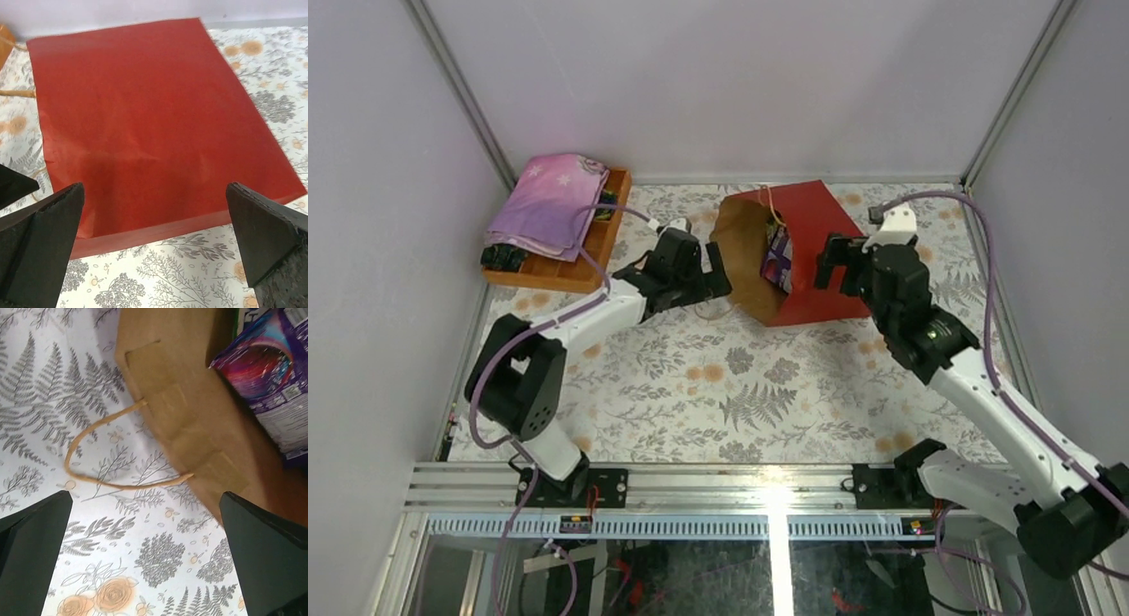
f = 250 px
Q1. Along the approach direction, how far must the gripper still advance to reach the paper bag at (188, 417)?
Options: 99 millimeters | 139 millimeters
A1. 99 millimeters

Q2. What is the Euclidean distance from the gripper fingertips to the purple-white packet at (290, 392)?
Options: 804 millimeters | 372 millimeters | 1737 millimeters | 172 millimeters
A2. 172 millimeters

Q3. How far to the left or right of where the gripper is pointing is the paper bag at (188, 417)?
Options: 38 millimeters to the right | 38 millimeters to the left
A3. 38 millimeters to the right

